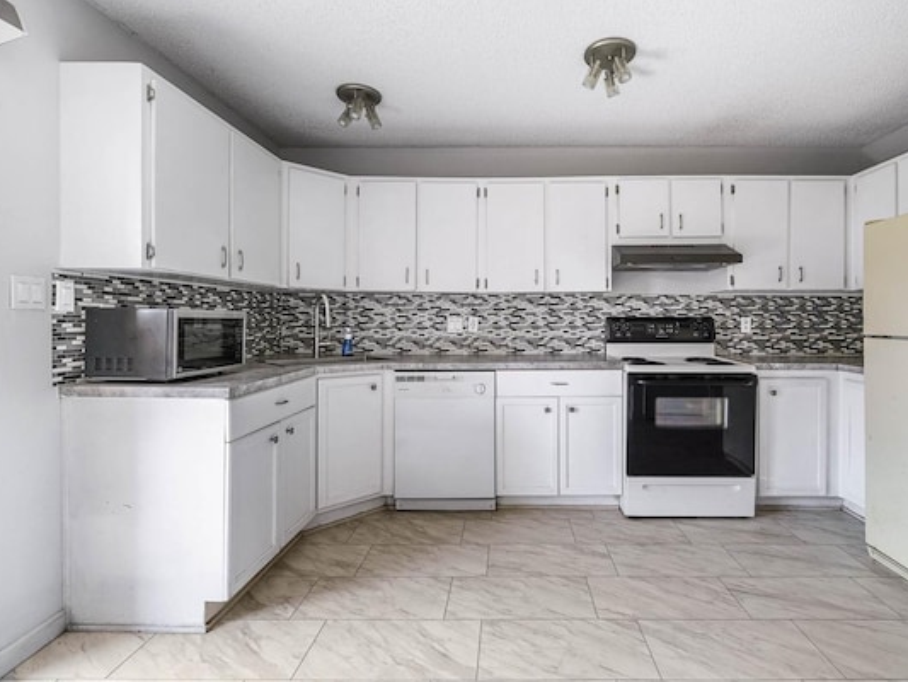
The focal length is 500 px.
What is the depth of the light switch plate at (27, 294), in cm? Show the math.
Edges: (10, 292), (49, 292)
Physical size ~ 13.7 cm
Size in pixels = 49 - 10 = 39 px
Distance from the camera = focal length * physical size / size in pixels = 500 * 13.7 / 39 = 175.6 cm
